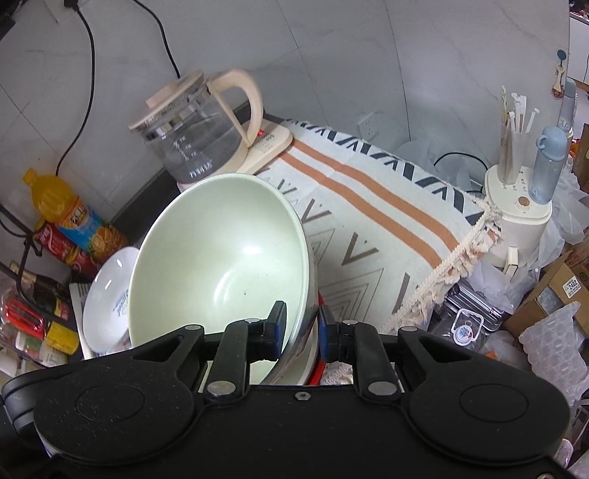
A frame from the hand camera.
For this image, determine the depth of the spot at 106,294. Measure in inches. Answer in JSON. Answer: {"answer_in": 16}
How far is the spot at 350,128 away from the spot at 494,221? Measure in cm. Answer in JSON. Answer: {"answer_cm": 63}
